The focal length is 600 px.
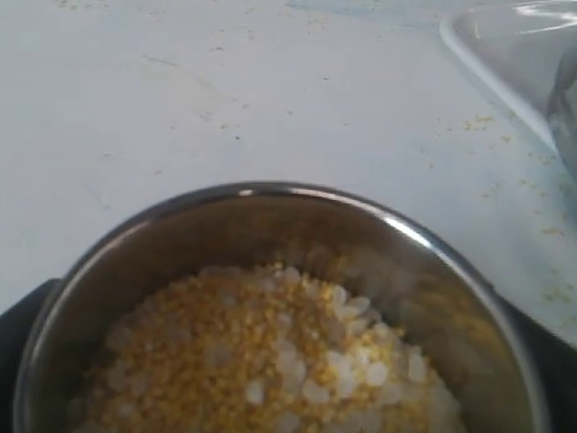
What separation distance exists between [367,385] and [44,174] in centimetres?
14.3

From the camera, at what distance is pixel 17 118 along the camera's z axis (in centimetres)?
21.5

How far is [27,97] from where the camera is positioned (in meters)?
0.224

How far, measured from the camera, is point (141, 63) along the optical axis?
251mm

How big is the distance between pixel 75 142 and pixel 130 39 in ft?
0.243

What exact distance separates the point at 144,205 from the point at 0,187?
46mm

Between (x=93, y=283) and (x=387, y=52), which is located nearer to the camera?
(x=93, y=283)

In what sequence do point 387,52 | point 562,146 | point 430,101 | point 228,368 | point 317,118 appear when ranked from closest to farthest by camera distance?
point 228,368, point 562,146, point 317,118, point 430,101, point 387,52

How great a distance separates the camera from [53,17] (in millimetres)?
266

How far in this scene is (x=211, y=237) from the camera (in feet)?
0.346

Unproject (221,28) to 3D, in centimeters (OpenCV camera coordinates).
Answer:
(-3.2, -8.9, 27.9)

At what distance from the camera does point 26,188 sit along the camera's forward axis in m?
0.192

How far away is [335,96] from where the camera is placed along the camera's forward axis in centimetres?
25.4

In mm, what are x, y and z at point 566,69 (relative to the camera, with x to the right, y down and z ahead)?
(106, -56, 234)

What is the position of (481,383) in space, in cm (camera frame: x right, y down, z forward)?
(2.8, 2.4, 9.3)

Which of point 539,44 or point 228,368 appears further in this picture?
point 539,44

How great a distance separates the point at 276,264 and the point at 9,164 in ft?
0.420

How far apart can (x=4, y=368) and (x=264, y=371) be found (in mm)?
35

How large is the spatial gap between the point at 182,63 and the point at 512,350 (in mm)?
203

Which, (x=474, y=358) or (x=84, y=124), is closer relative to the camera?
(x=474, y=358)

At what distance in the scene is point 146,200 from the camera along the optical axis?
19.6 cm

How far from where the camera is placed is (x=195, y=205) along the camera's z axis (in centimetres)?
10.0

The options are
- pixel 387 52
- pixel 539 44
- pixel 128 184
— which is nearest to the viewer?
pixel 128 184
